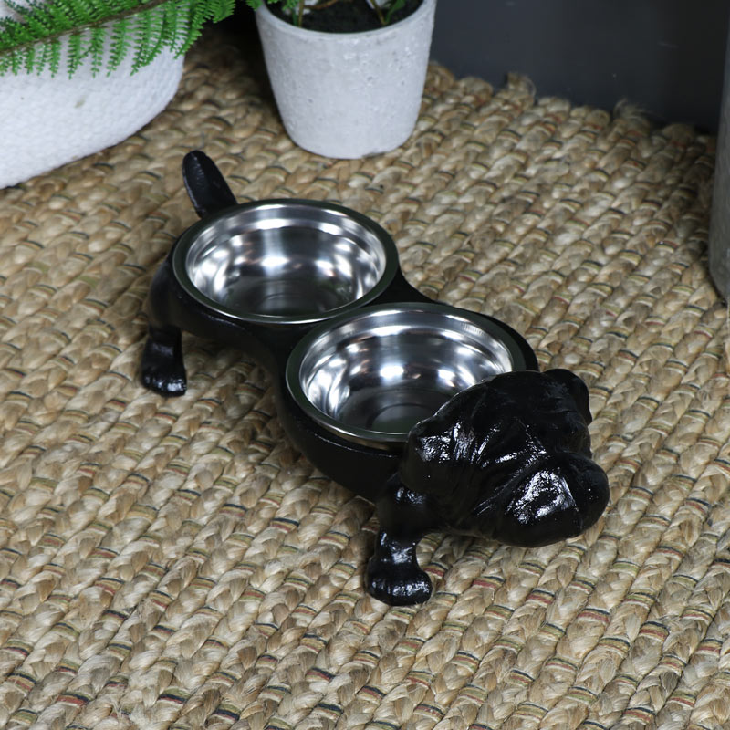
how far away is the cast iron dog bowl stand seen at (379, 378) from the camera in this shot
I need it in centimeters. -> 121.2 centimeters or so.
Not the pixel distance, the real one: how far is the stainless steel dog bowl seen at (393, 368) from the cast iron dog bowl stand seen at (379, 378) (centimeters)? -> Roughly 1.2 centimeters.
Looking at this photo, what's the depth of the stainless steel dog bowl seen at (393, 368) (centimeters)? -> It's about 121.4 centimeters away.
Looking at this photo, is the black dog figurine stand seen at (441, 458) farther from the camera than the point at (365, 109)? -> no
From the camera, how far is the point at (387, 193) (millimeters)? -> Somewhere near 1446 millimeters.
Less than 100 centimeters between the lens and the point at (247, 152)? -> no
